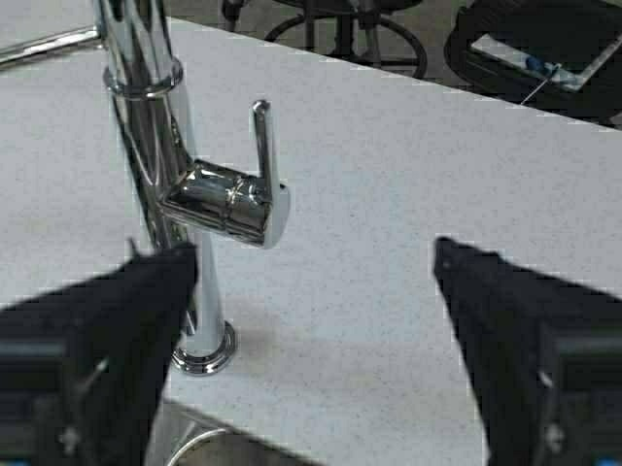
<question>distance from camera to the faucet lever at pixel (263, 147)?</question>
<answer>30.3 centimetres.</answer>
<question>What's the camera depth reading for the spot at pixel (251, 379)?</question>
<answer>47.0 centimetres.</answer>
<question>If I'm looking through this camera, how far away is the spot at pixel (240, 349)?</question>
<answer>49.1 centimetres.</answer>
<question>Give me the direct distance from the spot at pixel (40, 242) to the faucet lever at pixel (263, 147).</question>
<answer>35.8 centimetres.</answer>
